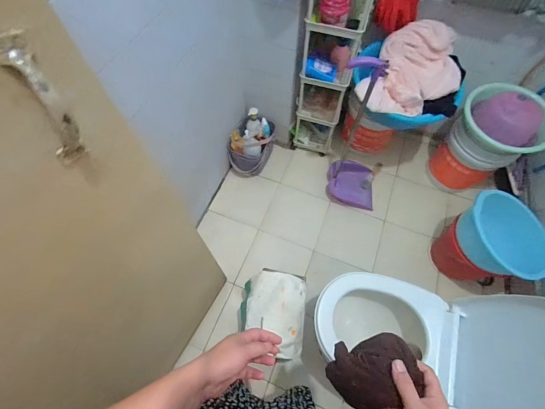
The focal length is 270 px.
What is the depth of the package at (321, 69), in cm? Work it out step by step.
Opposite edges: (305, 65), (336, 73)
Physical size ≈ 13.3 cm
Apparent size = sqrt((336 - 305)^2 + (73 - 65)^2) = 32 px
Depth = focal length * physical size / apparent size = 270 * 13.3 / 32 = 112.2 cm
